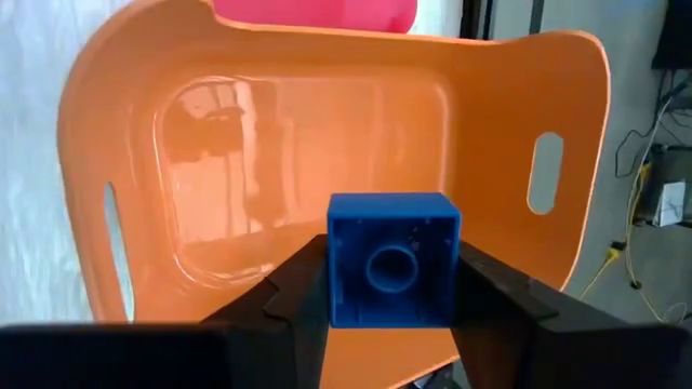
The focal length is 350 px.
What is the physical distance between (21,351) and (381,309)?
7.2 cm

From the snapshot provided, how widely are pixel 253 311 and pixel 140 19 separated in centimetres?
9.4

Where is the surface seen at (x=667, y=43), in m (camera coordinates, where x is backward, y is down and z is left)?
(-1.905, -0.822, -1.764)

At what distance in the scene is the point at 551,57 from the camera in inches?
8.26

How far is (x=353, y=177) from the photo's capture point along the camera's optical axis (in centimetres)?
27.9

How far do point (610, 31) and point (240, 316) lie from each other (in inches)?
89.44

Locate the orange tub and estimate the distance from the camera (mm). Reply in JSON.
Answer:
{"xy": [270, 141], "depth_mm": 242}

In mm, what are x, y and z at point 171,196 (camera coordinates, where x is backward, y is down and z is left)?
(-220, 1, 108)

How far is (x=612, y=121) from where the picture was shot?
1.924 meters

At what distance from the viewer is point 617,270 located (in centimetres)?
242.5

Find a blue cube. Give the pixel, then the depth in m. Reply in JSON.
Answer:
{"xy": [394, 273], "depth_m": 0.090}

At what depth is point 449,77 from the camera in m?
0.279

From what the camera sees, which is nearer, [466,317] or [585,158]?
[466,317]

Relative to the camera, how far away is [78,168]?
0.330ft

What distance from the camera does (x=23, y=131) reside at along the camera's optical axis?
18.3cm

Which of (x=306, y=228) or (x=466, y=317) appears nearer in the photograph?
(x=466, y=317)

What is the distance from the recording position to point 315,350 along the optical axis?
0.266 ft

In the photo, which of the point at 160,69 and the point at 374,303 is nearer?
the point at 374,303

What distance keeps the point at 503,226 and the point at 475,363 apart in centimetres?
22.3
